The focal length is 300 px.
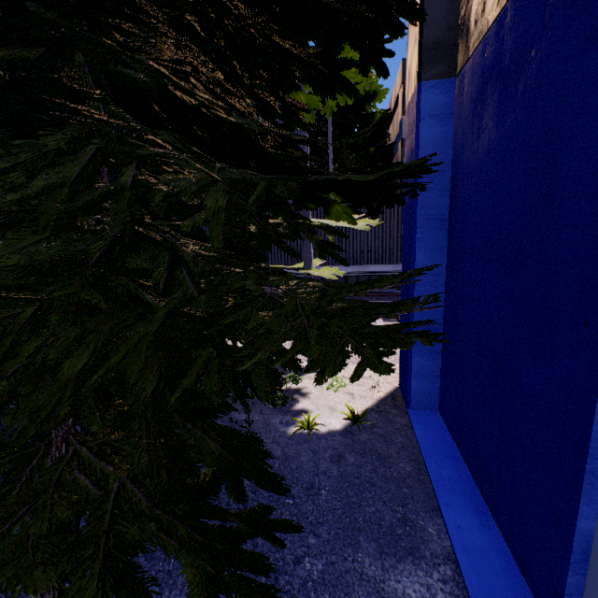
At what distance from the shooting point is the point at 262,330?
1.74 metres

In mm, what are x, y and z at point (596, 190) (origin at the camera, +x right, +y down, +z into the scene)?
(1778, -650, 1786)

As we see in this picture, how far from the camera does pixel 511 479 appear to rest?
2768 millimetres

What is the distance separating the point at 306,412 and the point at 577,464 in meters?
3.85

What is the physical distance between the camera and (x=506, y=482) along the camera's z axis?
9.36 ft

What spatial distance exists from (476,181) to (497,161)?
52cm

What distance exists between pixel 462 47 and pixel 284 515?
613cm

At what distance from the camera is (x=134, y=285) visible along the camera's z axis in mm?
2285

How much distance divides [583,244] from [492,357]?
1.56 m

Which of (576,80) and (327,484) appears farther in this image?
(327,484)

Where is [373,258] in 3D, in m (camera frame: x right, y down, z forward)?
(2.94, -1.61, 11.84)

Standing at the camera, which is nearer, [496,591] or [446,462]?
[496,591]

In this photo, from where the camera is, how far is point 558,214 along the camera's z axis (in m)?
2.12

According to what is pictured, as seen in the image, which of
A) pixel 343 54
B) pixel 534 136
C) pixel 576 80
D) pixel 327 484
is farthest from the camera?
pixel 343 54

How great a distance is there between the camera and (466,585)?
256 cm

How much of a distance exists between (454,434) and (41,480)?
462cm

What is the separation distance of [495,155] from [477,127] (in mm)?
659

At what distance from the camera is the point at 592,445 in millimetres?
1854

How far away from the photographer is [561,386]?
6.90ft

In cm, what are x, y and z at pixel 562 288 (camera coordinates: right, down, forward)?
(183, -7, 209)

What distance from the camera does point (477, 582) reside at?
2.58 meters

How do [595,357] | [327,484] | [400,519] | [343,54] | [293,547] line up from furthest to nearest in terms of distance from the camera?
[343,54]
[327,484]
[400,519]
[293,547]
[595,357]

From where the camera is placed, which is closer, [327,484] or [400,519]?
[400,519]
